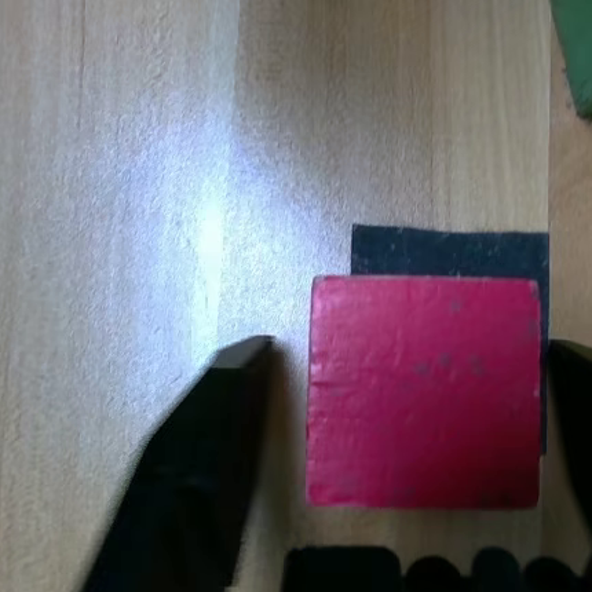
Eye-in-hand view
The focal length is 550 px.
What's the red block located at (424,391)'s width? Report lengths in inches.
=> Best guess: 1.6 in.
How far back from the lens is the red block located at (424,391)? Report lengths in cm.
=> I'd say 9.7 cm.
